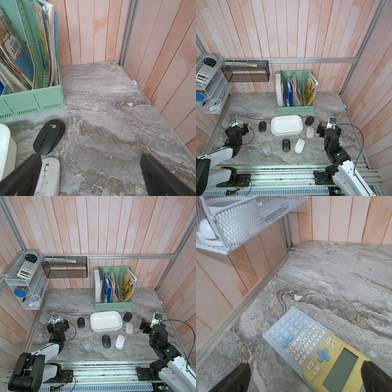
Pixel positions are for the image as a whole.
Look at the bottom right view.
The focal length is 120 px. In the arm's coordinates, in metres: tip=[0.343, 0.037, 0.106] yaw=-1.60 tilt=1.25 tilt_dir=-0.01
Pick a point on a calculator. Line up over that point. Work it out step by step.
Calculator: pixel (315, 352)
Going straight down, the gripper lands at: (311, 388)
Gap right in the image ≈ 0.009 m
Gap up in the image ≈ 0.042 m
Image right, in the arm's axes = (cos(yaw), sin(yaw)) = (cos(-1.60), sin(-1.60)) = (-0.029, -1.000)
Image up, in the arm's axes = (-sin(yaw), cos(yaw)) = (1.000, -0.029)
Move = gap right × image right + gap up × image up = 0.009 × (-0.029, -1.000) + 0.042 × (1.000, -0.029) = (0.042, -0.010) m
Target = tip + move = (0.343, 0.037) + (0.042, -0.010) = (0.385, 0.027) m
Distance to move = √(0.042² + (-0.010)²) = 0.043 m
Already lined up (within 0.02 m)? 0.043 ≥ 0.02, so no
